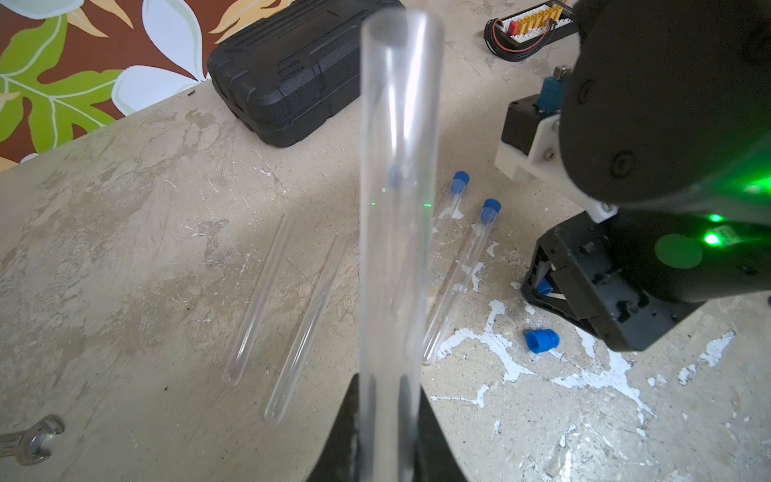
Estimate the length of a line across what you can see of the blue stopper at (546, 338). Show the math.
True span ≈ 2.4 cm
Opposite edges: (527, 344), (558, 336)
Span in the image = √((558 - 527)² + (344 - 336)²) = 32 px
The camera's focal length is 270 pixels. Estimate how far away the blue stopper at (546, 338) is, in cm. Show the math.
Depth = focal length · true span / span in the image = 270 · 2.4 / 32 = 20.2 cm
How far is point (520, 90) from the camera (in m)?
0.364
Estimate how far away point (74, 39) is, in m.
0.317
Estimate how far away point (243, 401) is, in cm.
21.1
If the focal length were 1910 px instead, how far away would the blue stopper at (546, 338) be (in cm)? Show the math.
Depth = focal length · true span / span in the image = 1910 · 2.4 / 32 = 143.2 cm
